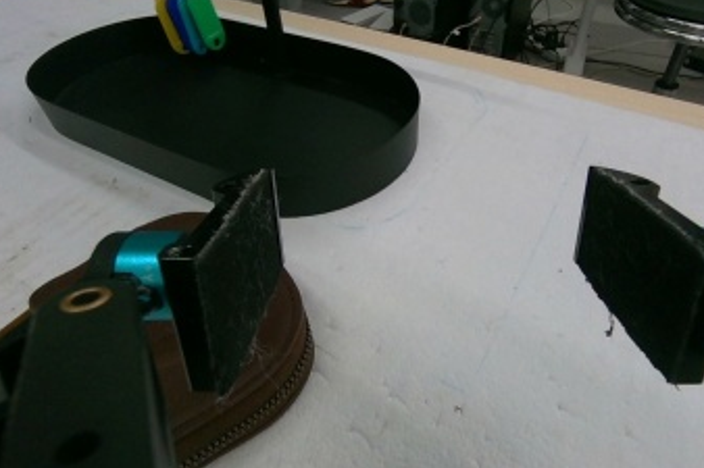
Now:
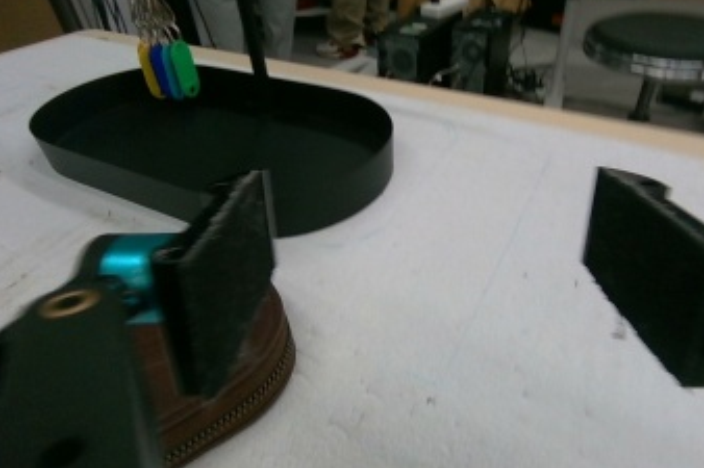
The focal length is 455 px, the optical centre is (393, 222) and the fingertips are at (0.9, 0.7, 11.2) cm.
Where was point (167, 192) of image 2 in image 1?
[177, 162]
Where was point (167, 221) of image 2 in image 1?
[176, 192]
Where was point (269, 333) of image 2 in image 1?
[289, 326]
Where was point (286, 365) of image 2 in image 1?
[305, 364]
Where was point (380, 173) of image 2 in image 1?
[404, 148]
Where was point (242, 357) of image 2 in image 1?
[252, 353]
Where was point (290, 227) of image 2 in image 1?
[307, 207]
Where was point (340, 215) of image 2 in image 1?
[361, 194]
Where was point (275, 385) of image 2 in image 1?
[294, 386]
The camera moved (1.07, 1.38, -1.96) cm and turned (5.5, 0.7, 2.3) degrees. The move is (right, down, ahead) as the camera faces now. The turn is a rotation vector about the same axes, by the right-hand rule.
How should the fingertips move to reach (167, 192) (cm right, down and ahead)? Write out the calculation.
Same point in image 1: (177, 162)
Lens distortion: small
Without the rotation = (177, 162) rotated by (-5.5, -0.7, -2.3) degrees = (170, 215)
Disparity in y = 215 - 192 = 23 px
Pixels from centre = 215 - 222 = -7 px
Depth = (focal length × move down - pixels from centre × move ahead) / disparity = (455 × 1.38 - (-7) × (-1.96)) / 23 = (627.9 - 13.72) / 23 = 614.18 / 23 = 26.7 cm
Right of the camera = (x - centre x) × depth / focal length = (167 - 393) × 26.7 / 455 = -13.3 cm
Down from the camera = (y - centre y) × depth / focal length = (192 - 222) × 26.7 / 455 = -1.8 cm
Offset = (right, down, depth) - fingertips = (-13.3, -1.8, 26.7) - (0.9, 0.7, 11.2) = (-14.2, -2.5, 15.5) cm
Between the fingers? no
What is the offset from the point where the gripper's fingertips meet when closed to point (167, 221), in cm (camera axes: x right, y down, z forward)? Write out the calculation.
Same point in image 1: (176, 192)
Lens distortion: small
Without the rotation = (176, 192) rotated by (-5.5, -0.7, -2.3) degrees = (169, 245)
Disparity in y = 245 - 221 = 24 px
Pixels from centre = 245 - 222 = 23 px
Depth = (focal length × move down - pixels from centre × move ahead) / disparity = (455 × 1.38 - 23 × (-1.96)) / 24 = (627.9 - (-45.08)) / 24 = 672.98 / 24 = 28.0 cm
Right of the camera = (x - centre x) × depth / focal length = (167 - 393) × 28.0 / 455 = -13.9 cm
Down from the camera = (y - centre y) × depth / focal length = (221 - 222) × 28.0 / 455 = -0.1 cm
Offset = (right, down, depth) - fingertips = (-13.9, -0.1, 28.0) - (0.9, 0.7, 11.2) = (-14.8, -0.8, 16.8) cm
Between the fingers? no
